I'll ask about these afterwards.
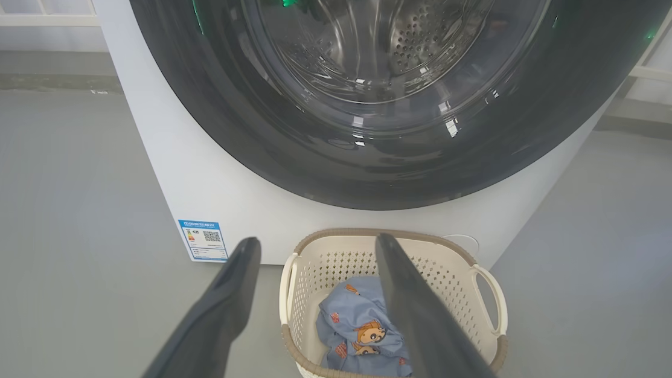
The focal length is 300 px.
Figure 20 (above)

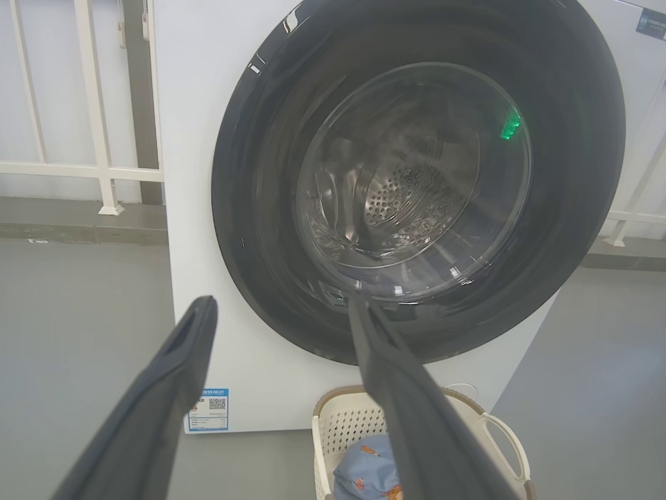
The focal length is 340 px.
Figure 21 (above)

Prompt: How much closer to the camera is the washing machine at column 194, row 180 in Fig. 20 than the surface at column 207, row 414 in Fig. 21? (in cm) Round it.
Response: 12 cm

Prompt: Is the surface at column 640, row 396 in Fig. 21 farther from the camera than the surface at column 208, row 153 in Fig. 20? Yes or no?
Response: Yes

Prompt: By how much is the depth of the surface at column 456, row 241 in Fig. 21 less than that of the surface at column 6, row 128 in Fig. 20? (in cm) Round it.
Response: 31 cm

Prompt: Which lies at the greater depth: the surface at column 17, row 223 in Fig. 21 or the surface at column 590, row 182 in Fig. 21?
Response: The surface at column 17, row 223 in Fig. 21

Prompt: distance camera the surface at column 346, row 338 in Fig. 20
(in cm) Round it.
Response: 42 cm

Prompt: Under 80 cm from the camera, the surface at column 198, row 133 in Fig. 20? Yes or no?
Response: Yes

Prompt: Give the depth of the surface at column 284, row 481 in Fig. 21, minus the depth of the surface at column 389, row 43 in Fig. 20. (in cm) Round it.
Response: 19 cm

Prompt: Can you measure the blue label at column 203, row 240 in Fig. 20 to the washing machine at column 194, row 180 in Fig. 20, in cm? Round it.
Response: 14 cm

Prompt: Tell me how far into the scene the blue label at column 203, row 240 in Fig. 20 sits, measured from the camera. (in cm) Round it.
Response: 50 cm

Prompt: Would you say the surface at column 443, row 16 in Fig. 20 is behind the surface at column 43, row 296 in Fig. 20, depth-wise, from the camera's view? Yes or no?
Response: No

